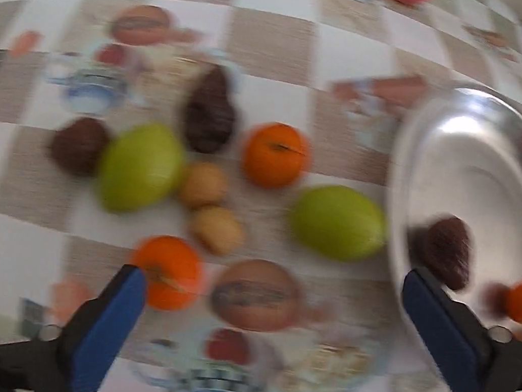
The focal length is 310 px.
### The dark fruit at 209,123 — how wide is it in reality in centimeters? Return JSON.
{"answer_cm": 2.6}

### At what distance from the camera does the orange at 172,266 appear in centimeters? Return JSON.
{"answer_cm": 13.2}

### Which has the larger distance to the camera, the green fruit at 335,221 or the silver bowl? Return JSON.
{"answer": "silver bowl"}

### how far away is the orange at 172,266 from the green fruit at 335,221
Give it in centimeters. Return JSON.
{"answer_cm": 8.1}

